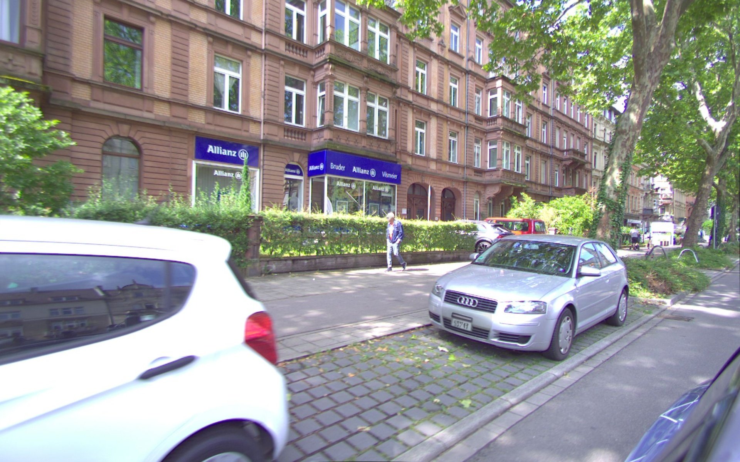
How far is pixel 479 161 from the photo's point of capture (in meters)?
28.7

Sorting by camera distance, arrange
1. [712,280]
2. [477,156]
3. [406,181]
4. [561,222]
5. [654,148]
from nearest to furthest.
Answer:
[712,280], [406,181], [561,222], [477,156], [654,148]

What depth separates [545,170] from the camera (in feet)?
120

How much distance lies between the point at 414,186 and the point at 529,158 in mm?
16116

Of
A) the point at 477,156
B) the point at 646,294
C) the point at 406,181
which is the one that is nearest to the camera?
the point at 646,294

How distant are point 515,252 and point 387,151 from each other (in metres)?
13.6

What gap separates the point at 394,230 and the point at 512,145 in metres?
22.1

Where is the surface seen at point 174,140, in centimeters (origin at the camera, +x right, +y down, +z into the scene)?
(-694, -303, 1396)

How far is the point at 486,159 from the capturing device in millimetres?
28457

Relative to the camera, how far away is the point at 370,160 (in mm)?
18451

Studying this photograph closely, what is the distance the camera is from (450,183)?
2587cm

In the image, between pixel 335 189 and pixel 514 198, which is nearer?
pixel 335 189

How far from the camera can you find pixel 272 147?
54.0 ft

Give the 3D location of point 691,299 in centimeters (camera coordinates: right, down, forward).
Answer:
(756, 163, 887)

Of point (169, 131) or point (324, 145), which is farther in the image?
point (324, 145)

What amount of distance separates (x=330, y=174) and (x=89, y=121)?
28.8ft

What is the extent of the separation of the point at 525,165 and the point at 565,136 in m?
13.0

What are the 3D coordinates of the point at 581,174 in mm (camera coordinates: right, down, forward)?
(24108, -5539, 42531)

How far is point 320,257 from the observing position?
1108 cm

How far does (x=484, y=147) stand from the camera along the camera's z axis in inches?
1117

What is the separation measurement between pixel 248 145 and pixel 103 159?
5060 mm

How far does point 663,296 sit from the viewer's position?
8586 mm

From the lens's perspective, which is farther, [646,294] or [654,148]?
[654,148]
